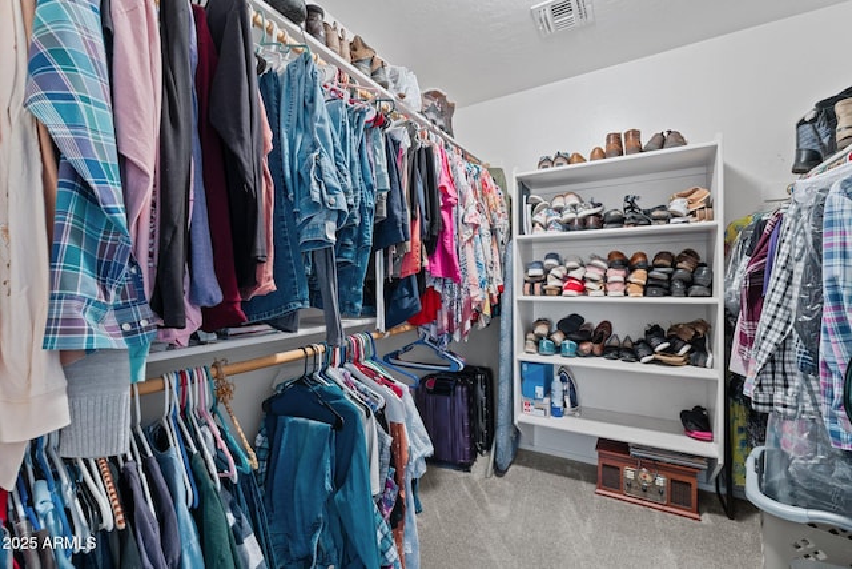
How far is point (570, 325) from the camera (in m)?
2.326
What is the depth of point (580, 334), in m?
2.217
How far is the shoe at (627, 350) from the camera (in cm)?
207.2
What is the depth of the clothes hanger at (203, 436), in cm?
88.9
